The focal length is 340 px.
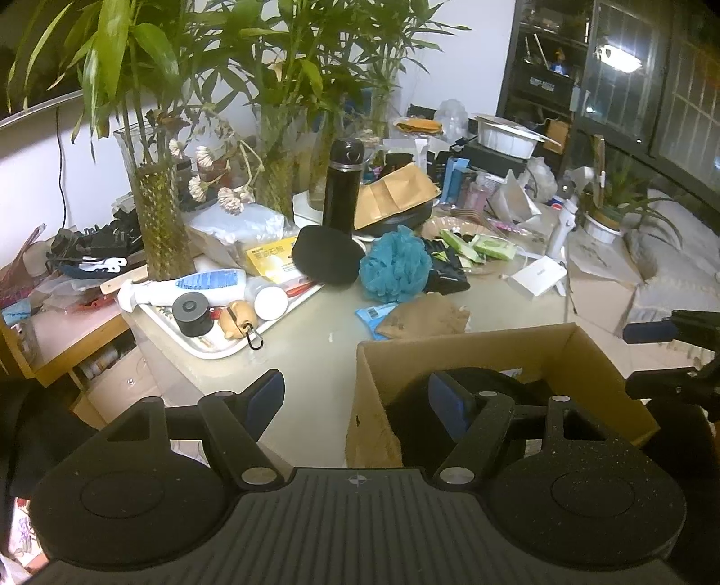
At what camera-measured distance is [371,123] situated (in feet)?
2.987

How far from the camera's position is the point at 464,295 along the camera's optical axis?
0.628m

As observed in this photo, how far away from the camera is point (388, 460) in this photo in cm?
20.1

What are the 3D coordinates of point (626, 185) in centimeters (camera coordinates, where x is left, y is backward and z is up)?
(-154.9, -137.1, 65.8)

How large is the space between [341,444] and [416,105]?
5.419 feet

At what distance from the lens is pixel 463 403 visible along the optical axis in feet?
0.348

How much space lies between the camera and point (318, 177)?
81.1cm

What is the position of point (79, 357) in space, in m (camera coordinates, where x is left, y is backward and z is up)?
(0.587, -0.516, -0.122)

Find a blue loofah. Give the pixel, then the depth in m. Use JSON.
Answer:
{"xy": [396, 264], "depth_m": 0.522}

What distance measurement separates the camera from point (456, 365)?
0.999 ft

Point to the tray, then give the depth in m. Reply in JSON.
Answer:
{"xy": [216, 348], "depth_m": 0.445}

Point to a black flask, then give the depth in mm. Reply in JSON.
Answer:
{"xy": [342, 188], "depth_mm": 584}

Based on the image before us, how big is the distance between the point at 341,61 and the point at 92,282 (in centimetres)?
72.7

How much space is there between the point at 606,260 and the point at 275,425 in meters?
1.653

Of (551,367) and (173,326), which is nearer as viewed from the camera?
(551,367)

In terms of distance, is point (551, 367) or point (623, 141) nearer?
point (551, 367)

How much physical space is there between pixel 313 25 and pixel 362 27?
182mm

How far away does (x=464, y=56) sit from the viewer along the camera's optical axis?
122.9 centimetres

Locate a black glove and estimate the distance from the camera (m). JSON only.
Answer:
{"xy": [445, 268], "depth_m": 0.654}

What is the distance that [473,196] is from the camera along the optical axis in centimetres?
90.8

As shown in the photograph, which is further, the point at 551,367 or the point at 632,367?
the point at 632,367
